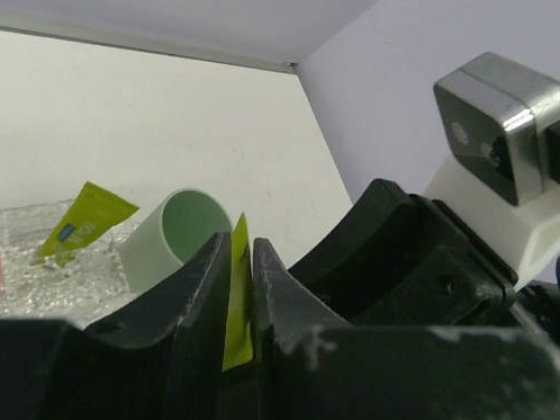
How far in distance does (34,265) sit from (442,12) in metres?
0.760

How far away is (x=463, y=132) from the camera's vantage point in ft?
0.534

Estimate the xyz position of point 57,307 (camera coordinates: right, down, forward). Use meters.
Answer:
(-0.220, 0.097, 0.427)

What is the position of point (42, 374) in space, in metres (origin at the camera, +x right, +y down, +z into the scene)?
(-0.018, 0.012, 0.033)

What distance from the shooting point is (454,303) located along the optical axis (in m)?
0.143

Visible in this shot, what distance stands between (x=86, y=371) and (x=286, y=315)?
0.150 feet

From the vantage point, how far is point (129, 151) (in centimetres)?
55.8

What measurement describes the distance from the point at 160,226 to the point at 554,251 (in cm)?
30.8

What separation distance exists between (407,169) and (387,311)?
744mm

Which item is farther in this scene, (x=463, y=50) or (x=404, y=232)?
(x=463, y=50)

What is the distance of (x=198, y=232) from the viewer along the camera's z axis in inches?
18.80

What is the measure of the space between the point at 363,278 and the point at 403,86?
739 millimetres

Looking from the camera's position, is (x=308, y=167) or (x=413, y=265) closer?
(x=413, y=265)

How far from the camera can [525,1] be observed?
2.321 feet

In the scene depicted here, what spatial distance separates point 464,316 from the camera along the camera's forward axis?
14.1cm

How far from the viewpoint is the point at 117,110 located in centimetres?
56.7

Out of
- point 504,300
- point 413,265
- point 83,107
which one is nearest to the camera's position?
point 504,300

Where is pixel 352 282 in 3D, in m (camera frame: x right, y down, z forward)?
(0.030, 0.030, 0.186)

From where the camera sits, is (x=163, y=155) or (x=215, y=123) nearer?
(x=163, y=155)

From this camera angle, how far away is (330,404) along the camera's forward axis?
30mm

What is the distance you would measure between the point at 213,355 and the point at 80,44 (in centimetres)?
57.3

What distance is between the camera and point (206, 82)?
71.6 cm

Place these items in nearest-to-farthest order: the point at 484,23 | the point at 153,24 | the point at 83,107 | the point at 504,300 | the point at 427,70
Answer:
the point at 504,300, the point at 83,107, the point at 153,24, the point at 484,23, the point at 427,70
